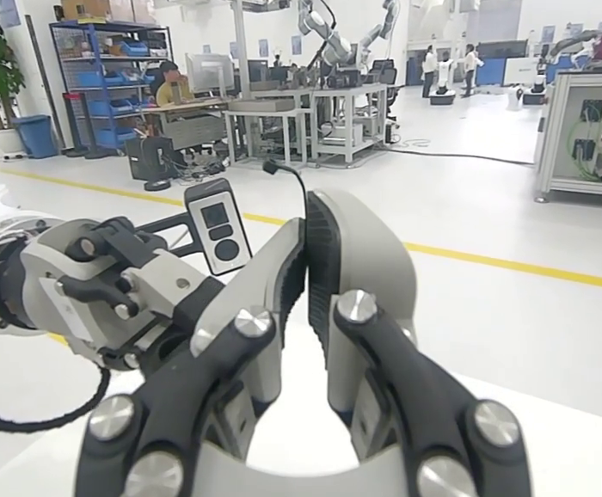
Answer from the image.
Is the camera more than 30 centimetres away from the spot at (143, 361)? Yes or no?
No

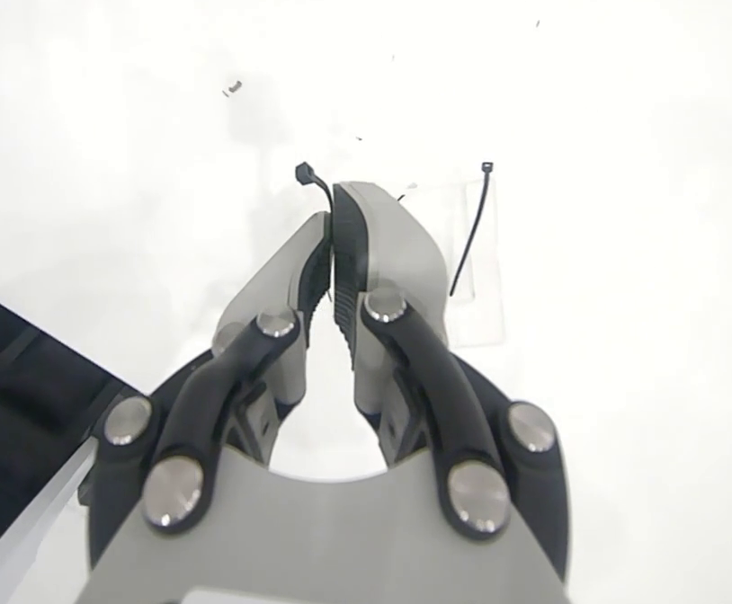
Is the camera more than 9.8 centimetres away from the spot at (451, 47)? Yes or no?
Yes

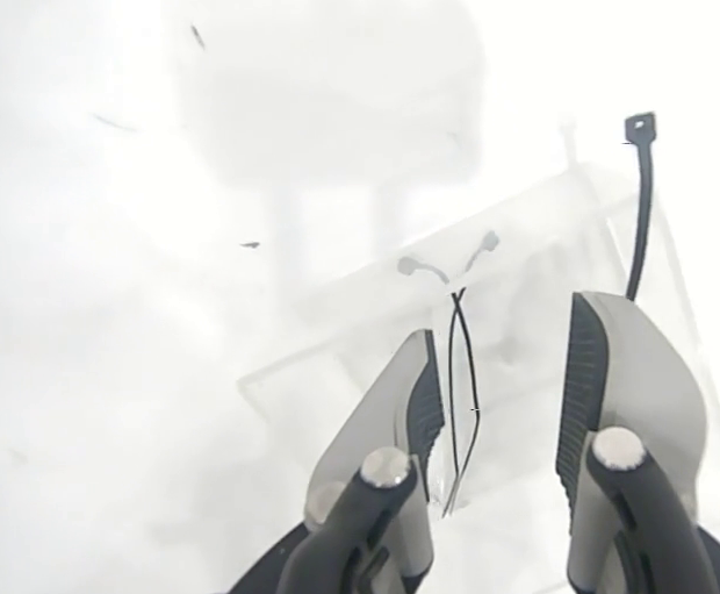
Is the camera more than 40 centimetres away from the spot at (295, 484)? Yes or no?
No

